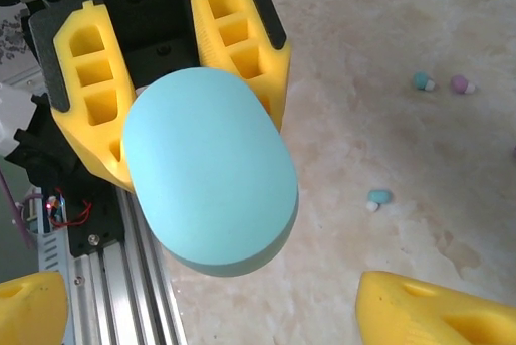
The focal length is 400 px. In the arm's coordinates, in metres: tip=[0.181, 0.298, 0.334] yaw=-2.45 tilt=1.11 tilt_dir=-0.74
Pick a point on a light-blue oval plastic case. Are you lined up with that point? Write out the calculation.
Light-blue oval plastic case: pixel (211, 165)
Spot straight below the gripper: (212, 291)
Offset right in the picture ~ 0.004 m
Offset up in the picture ~ 0.025 m
Picture right, in the arm's axes = (cos(yaw), sin(yaw)) = (cos(-2.45), sin(-2.45)) = (-0.770, -0.638)
Picture up, in the arm's axes = (-sin(yaw), cos(yaw)) = (0.638, -0.770)
Move = offset right * picture right + offset up * picture up = 0.004 * (-0.770, -0.638) + 0.025 * (0.638, -0.770) = (0.013, -0.022) m
New position = tip + move = (0.181, 0.298) + (0.013, -0.022) = (0.194, 0.276) m
Length of the move = sqrt(0.013**2 + (-0.022)**2) = 0.026 m
Lined up (within 0.02 m)? 0.026 >= 0.02, so no
